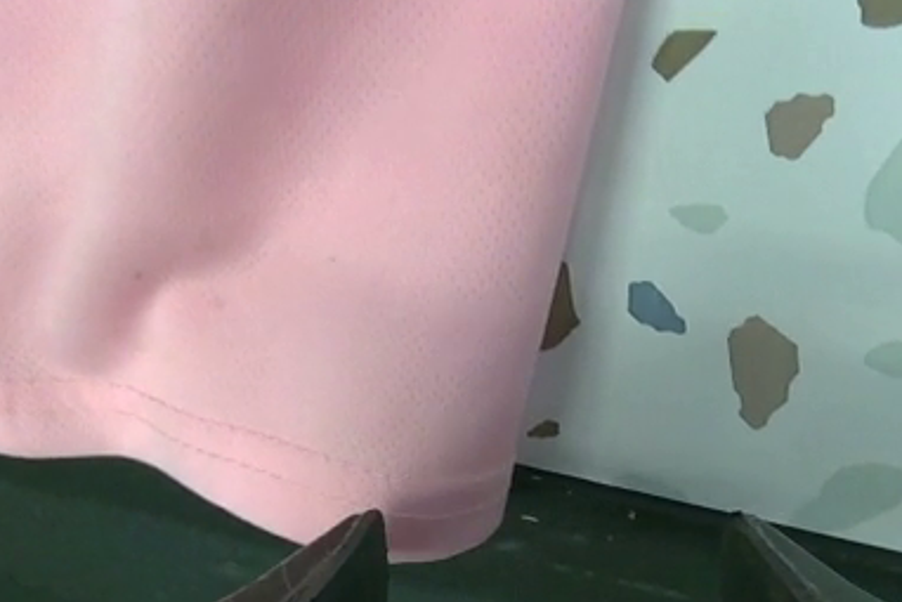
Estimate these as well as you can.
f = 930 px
Prompt: what's the side-to-side gap from the fingers to the pink cloth at 204,135
(A) left: 5.5 centimetres
(B) right: 5.5 centimetres
Response: (A)

Prompt: Along the gripper's pointing direction, would the pink cloth at 204,135 lie beyond a 8 centimetres advance?
(A) No
(B) Yes
Response: (A)

